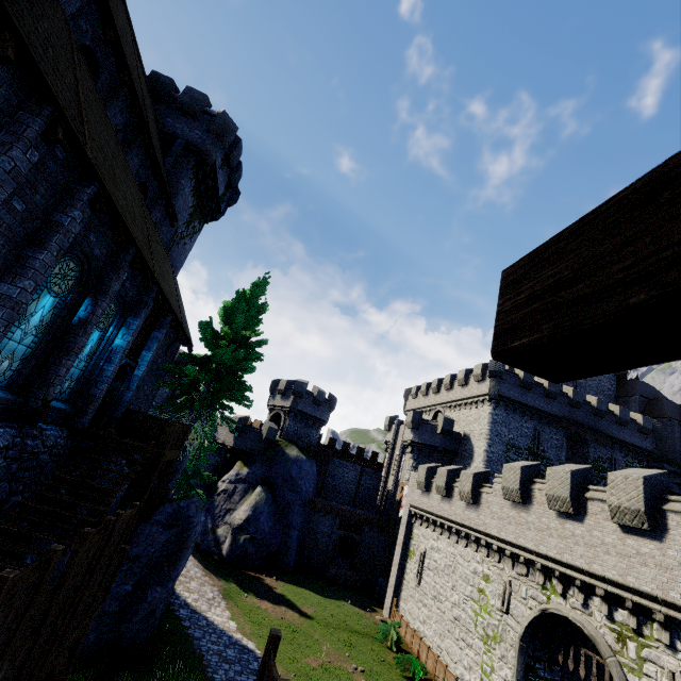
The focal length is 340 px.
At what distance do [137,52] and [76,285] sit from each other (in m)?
15.1

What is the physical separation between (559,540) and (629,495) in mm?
4129

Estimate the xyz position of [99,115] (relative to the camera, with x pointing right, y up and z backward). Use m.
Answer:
(-6.74, 6.29, -9.52)

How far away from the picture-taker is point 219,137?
22.1 meters

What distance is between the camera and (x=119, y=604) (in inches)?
522

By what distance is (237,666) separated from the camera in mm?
15484

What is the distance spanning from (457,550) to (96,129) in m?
26.8

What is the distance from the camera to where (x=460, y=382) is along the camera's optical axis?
3894 cm

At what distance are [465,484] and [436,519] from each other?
4.55 metres

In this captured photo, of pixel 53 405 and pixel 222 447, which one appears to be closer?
pixel 53 405

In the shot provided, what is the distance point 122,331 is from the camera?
42.7ft

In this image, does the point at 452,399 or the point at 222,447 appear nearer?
the point at 222,447

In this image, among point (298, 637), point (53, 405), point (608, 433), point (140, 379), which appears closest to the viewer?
point (53, 405)

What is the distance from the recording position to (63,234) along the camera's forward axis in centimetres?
779

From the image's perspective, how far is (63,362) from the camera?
9.62 meters

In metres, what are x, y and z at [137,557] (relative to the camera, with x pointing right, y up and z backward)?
(-8.09, -8.64, -13.59)

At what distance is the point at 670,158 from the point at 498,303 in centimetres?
51

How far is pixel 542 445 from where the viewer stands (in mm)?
33469

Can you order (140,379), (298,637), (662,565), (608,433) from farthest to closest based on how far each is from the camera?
(608,433)
(298,637)
(140,379)
(662,565)

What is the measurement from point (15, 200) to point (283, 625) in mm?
24415

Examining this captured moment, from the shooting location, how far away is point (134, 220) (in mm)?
11414

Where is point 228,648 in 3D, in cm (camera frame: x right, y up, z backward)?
(-547, -1501, -1659)

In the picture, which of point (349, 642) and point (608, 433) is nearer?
point (349, 642)
